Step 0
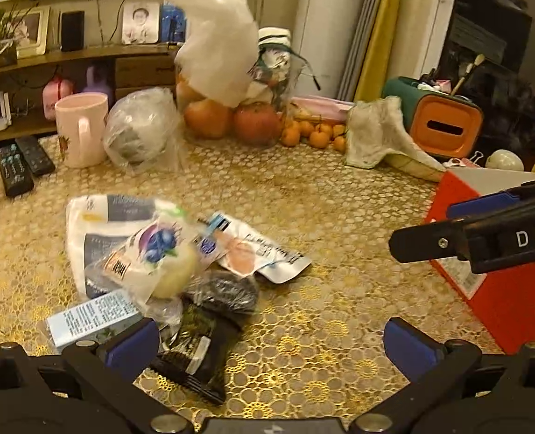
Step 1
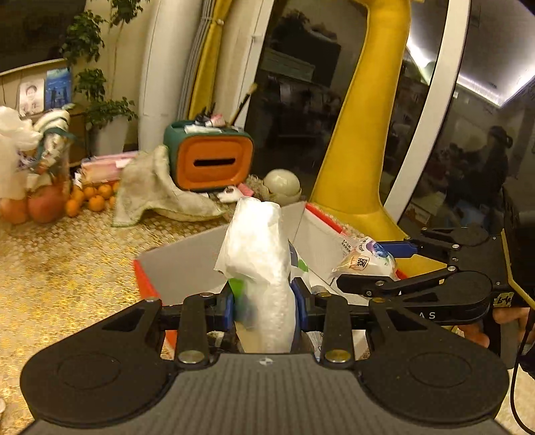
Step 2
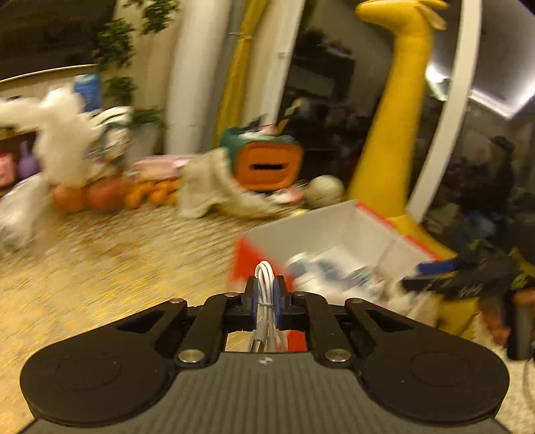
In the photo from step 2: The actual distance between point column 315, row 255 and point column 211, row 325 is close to forty centimetres.
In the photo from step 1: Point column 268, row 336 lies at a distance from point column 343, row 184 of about fifty-seven centimetres.
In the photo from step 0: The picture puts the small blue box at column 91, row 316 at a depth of twenty-two centimetres.
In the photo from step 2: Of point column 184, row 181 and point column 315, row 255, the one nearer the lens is point column 315, row 255.
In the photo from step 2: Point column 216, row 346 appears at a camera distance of six centimetres.
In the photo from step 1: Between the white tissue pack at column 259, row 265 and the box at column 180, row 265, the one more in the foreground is the white tissue pack.
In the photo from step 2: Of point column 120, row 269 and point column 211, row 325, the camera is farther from point column 120, row 269.
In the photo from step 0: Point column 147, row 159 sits forty-six centimetres from the camera.
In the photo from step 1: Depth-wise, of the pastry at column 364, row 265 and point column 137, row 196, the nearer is the pastry at column 364, row 265.
